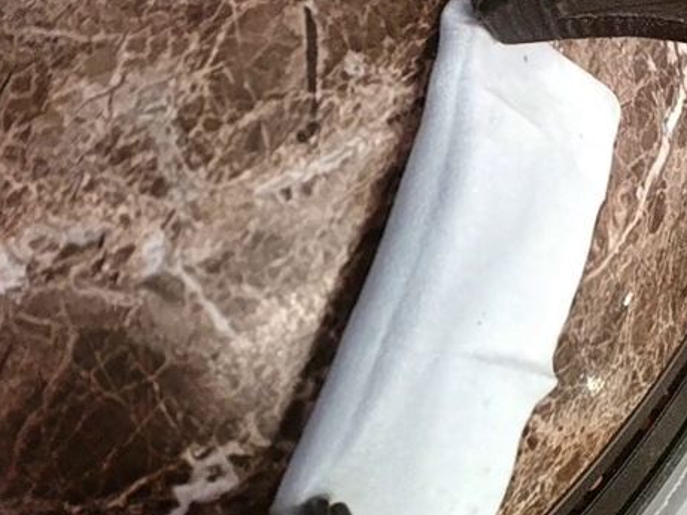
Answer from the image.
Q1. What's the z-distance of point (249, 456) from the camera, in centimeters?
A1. 9.2

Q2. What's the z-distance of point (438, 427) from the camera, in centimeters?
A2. 10.9

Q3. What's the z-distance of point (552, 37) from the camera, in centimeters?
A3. 10.0

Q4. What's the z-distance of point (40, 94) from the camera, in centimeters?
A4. 7.0

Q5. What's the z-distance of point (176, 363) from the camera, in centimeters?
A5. 8.4

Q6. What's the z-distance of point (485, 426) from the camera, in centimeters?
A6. 11.6

